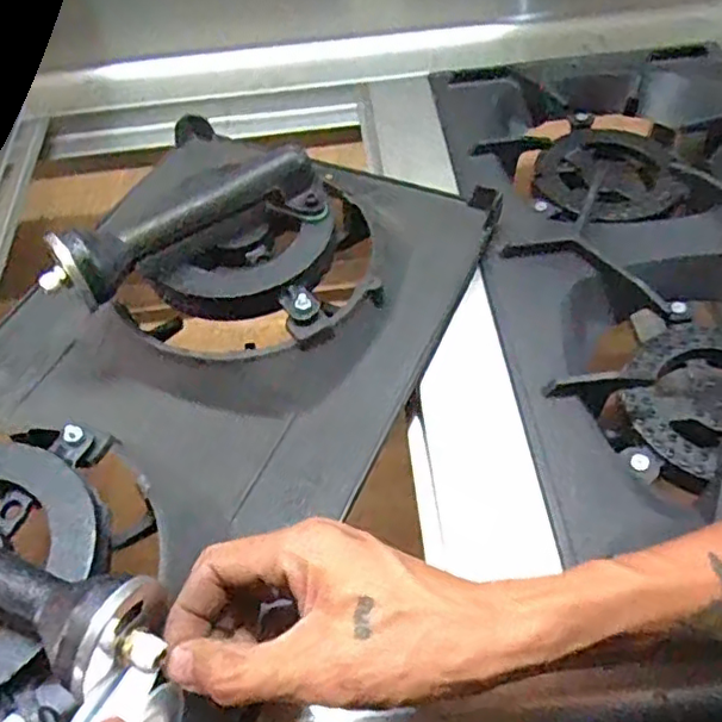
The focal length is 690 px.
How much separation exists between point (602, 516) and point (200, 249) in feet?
0.958

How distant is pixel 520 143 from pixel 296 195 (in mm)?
238

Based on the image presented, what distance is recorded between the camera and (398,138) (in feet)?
2.008

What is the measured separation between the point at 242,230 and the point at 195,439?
0.447 ft

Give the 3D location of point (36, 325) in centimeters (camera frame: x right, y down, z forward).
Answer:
(-23.0, -2.5, 48.9)

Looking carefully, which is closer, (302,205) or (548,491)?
(548,491)

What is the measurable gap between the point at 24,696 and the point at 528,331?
1.177ft

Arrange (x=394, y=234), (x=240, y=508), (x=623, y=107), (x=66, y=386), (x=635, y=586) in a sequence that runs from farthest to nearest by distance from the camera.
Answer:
1. (x=623, y=107)
2. (x=394, y=234)
3. (x=66, y=386)
4. (x=240, y=508)
5. (x=635, y=586)

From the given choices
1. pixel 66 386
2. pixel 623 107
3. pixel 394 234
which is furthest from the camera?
pixel 623 107

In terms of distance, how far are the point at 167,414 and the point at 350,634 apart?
0.223 m

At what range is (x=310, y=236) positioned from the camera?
45.8cm

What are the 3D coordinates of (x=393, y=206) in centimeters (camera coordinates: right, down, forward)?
(2.5, -11.9, 53.1)

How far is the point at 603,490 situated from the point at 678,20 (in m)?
0.558

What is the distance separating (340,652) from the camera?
0.256 meters

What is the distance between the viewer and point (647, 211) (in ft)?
1.932

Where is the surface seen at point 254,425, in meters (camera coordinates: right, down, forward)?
(-0.066, 0.040, 0.423)

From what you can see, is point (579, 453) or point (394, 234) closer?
point (579, 453)

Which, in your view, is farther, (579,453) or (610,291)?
(610,291)

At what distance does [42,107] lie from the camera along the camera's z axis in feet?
2.239

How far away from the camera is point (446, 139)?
61.5 centimetres

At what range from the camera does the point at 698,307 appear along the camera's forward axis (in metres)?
0.510

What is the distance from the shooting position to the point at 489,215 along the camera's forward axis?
1.717 ft

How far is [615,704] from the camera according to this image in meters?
0.348
